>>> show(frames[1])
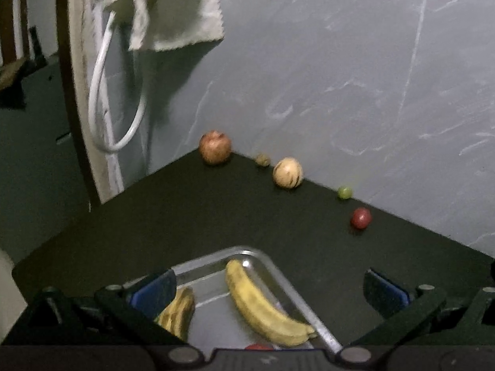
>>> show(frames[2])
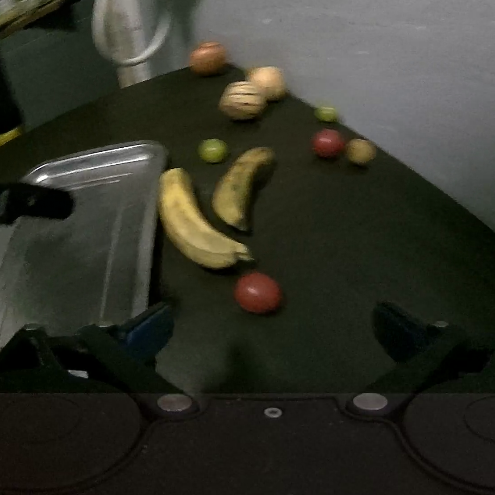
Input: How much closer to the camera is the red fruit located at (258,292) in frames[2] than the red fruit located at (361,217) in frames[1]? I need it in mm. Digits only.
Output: 207
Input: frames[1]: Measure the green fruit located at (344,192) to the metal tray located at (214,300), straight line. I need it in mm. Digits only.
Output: 289
